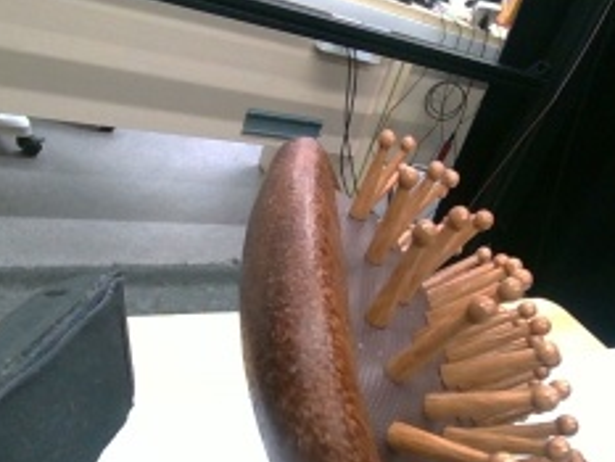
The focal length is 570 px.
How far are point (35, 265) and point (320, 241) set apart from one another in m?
1.385

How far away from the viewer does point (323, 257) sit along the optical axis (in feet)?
0.218

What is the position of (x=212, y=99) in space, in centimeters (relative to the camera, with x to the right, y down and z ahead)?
(-21.9, -30.6, 136.0)

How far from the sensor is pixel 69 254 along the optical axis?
1375 mm

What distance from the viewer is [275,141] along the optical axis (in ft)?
4.894

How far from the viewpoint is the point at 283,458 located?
6.1 centimetres

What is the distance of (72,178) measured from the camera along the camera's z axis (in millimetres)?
1662

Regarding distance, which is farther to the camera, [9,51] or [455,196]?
[455,196]

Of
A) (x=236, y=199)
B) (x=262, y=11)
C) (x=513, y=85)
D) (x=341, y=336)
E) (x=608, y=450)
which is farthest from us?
(x=236, y=199)

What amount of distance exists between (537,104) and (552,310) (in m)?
0.850

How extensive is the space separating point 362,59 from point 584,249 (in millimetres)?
729

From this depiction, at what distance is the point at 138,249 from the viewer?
58.05 inches

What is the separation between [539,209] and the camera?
141.6 centimetres

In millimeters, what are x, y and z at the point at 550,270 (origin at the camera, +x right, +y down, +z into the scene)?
(646, 105, 1484)

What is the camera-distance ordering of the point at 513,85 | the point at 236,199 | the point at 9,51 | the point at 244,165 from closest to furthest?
1. the point at 9,51
2. the point at 513,85
3. the point at 236,199
4. the point at 244,165

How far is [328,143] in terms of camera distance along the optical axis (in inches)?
61.08

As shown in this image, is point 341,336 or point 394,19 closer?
point 341,336

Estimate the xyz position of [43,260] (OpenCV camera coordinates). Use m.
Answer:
(-0.597, 0.067, 1.330)

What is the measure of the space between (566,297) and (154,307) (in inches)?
40.26

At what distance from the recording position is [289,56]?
1.358 m

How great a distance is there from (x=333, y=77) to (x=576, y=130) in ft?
1.940

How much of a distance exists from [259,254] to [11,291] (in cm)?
130.1
